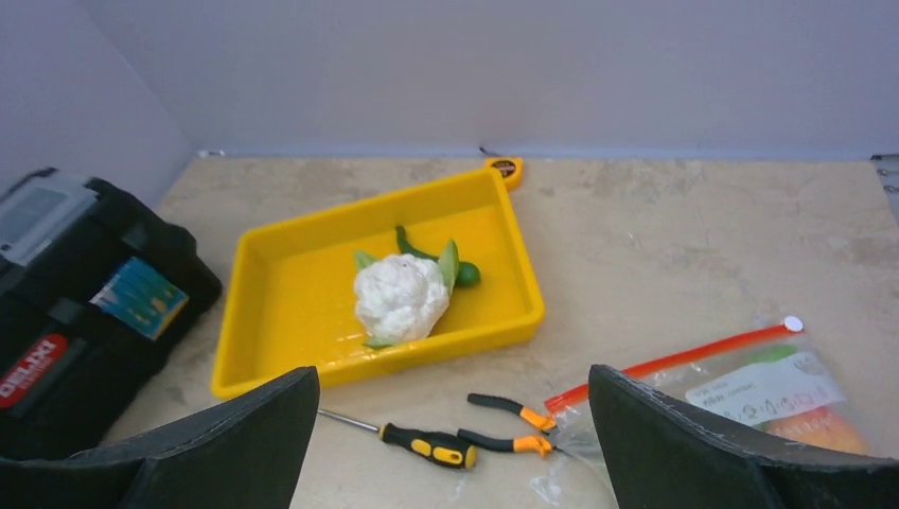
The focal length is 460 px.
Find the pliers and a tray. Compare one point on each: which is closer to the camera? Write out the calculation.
Pliers: pixel (515, 445), depth ≈ 44.5 cm
Tray: pixel (278, 277), depth ≈ 65.5 cm
Compare the depths: 44.5 < 65.5
Closer to the camera: pliers
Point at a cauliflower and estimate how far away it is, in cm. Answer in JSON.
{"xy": [400, 296], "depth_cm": 49.8}
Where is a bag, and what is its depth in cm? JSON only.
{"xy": [742, 387], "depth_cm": 44.6}
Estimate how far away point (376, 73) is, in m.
0.685
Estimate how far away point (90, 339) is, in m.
0.493
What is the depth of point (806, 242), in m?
0.525
